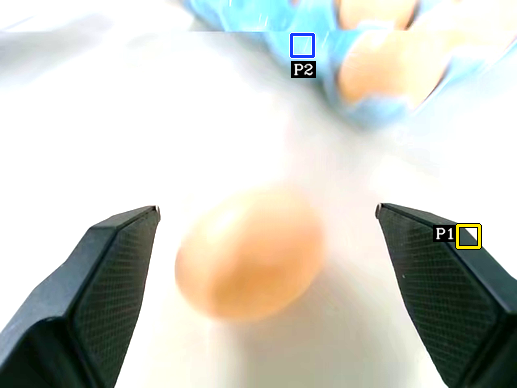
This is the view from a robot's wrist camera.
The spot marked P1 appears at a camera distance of 0.070 metres.
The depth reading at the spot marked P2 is 0.188 metres.
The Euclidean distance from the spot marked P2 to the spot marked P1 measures 0.153 metres.
